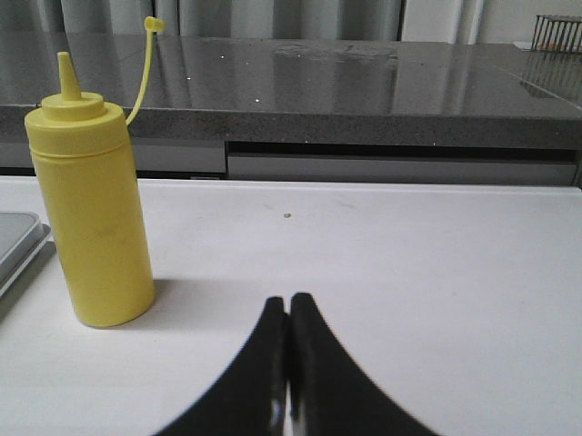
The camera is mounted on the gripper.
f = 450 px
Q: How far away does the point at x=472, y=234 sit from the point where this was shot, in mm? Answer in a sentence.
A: I'd estimate 482 mm.
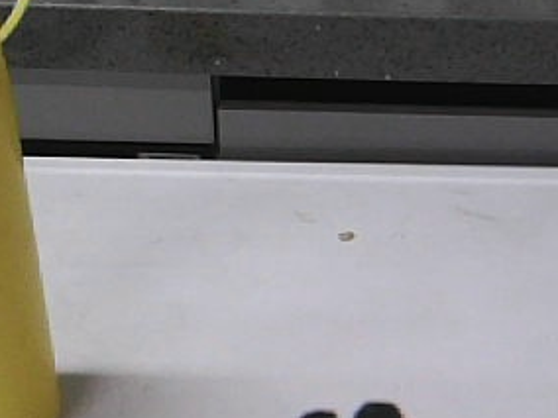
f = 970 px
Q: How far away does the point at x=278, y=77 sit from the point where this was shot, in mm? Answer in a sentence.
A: I'd estimate 564 mm.
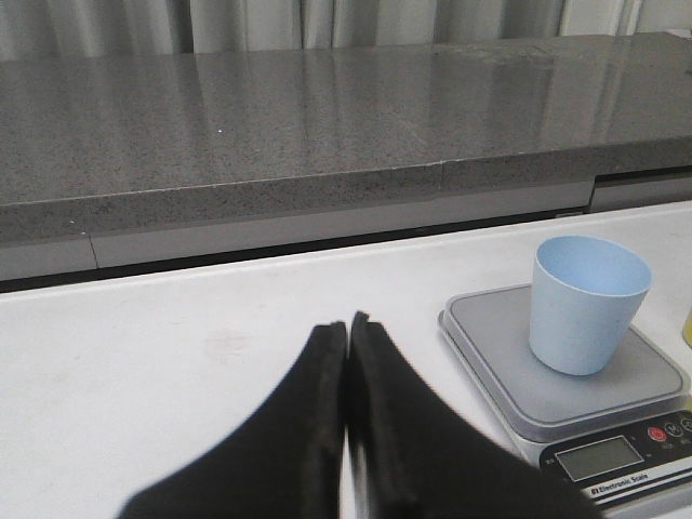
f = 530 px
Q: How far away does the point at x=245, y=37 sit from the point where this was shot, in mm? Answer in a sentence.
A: I'd estimate 1083 mm.
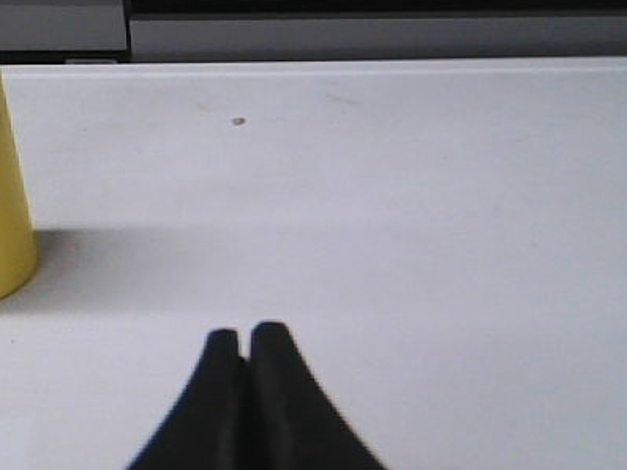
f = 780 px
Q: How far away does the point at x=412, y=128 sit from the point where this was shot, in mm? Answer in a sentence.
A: I'd estimate 498 mm.
